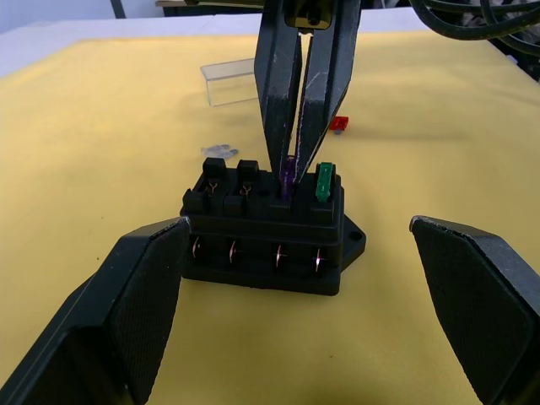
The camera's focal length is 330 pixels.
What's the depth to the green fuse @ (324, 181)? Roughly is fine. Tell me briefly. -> Looks like 125 mm.
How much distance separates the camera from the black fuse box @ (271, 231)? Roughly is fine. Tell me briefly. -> Somewhere near 123 mm.
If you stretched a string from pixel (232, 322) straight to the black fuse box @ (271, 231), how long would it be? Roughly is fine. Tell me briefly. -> Around 38 mm.
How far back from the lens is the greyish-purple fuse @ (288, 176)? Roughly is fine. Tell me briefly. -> The depth is 125 mm.
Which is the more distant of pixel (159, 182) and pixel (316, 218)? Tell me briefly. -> Pixel (159, 182) is deeper.
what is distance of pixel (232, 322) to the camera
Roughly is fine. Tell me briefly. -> The depth is 125 mm.
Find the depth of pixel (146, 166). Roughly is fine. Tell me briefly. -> Depth: 206 mm.
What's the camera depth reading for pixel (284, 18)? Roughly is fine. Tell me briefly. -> Its depth is about 121 mm.
